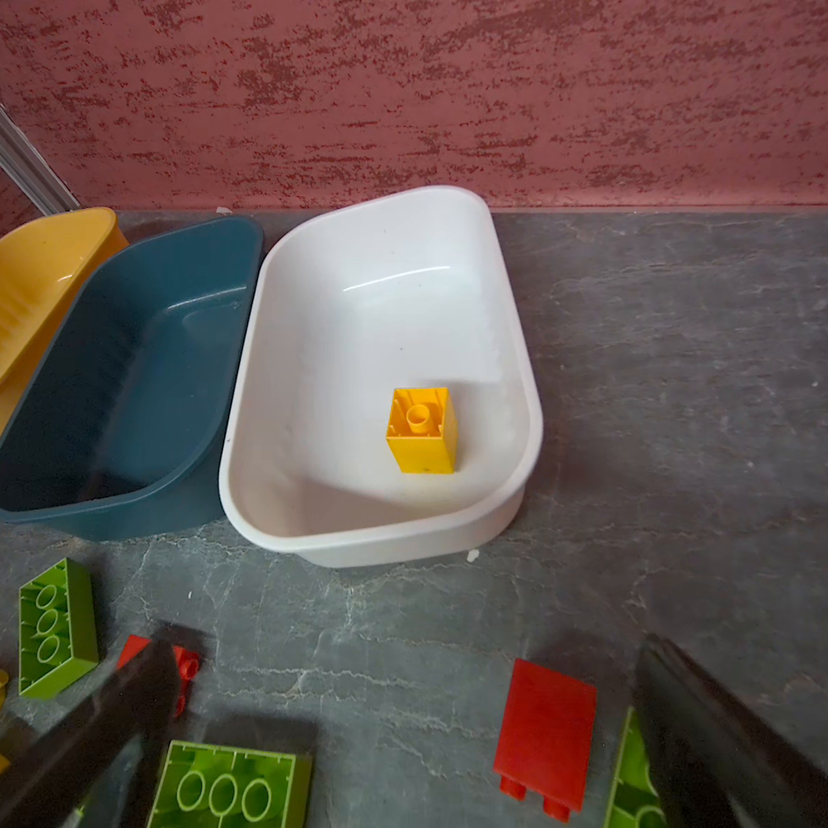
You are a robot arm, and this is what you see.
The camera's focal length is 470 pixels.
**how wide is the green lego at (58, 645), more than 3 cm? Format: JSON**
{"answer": true}

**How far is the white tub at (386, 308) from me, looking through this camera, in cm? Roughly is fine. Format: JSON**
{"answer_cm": 37}

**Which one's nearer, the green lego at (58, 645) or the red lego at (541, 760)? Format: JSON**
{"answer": "red lego"}

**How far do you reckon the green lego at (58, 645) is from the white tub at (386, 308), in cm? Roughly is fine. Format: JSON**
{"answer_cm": 29}

